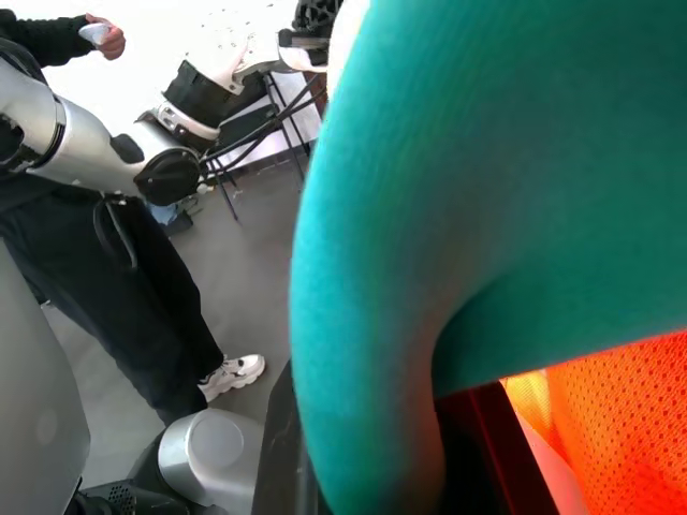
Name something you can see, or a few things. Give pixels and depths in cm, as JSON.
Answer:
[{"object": "teal strap", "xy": [429, 215], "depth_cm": 4.5}]

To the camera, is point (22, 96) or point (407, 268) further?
point (22, 96)

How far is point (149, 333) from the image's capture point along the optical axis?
2.940 ft

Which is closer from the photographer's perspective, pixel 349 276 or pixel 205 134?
pixel 349 276

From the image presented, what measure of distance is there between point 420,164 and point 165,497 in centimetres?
36.6

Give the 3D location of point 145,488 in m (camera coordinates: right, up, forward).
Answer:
(-0.146, -0.176, 0.318)

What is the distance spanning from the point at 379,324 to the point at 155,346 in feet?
3.163

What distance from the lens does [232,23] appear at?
334 mm

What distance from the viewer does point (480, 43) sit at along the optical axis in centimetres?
4.0

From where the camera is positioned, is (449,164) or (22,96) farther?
(22,96)

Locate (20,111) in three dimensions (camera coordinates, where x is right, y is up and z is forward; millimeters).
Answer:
(-219, 101, 288)

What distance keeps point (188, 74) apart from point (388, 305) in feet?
1.187

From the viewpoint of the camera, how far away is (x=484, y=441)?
0.203 ft

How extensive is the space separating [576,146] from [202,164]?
0.369m

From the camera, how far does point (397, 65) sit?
0.039 meters

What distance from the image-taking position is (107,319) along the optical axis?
0.856 metres

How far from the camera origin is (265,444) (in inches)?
2.55

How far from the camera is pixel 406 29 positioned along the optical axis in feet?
0.125
